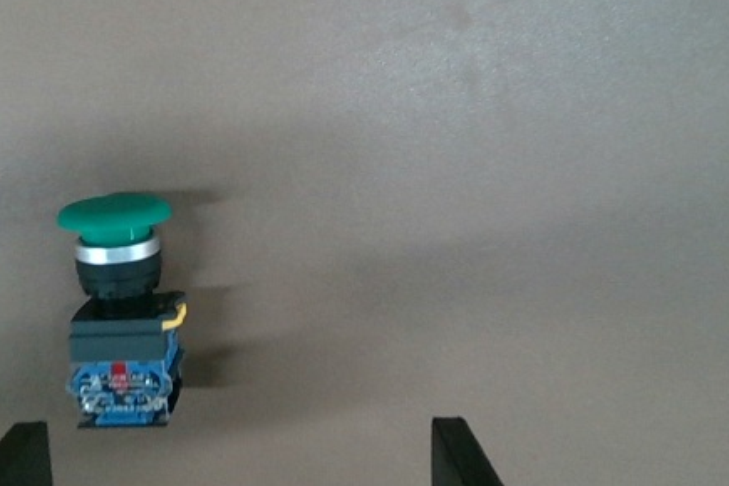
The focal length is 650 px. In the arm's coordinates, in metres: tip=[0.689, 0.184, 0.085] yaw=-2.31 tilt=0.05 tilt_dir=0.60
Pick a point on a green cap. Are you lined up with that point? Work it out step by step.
Green cap: at (109, 222)
Where the gripper would land: (265, 325)
Offset right in the picture ≈ -0.050 m
Offset up in the picture ≈ 0.045 m
Picture right, in the arm's axes = (cos(yaw), sin(yaw)) = (cos(-2.31), sin(-2.31)) = (-0.674, -0.739)
Picture up, in the arm's axes = (-sin(yaw), cos(yaw)) = (0.739, -0.674)
Move = offset right * picture right + offset up * picture up = -0.050 * (-0.674, -0.739) + 0.045 * (0.739, -0.674) = (0.067, 0.007) m
Target = tip + move = (0.689, 0.184) + (0.067, 0.007) = (0.756, 0.191) m
Distance to move = sqrt(0.067^2 + 0.007^2) = 0.067 m
Lined up (within 0.02 m)? 0.067 >= 0.02, so no
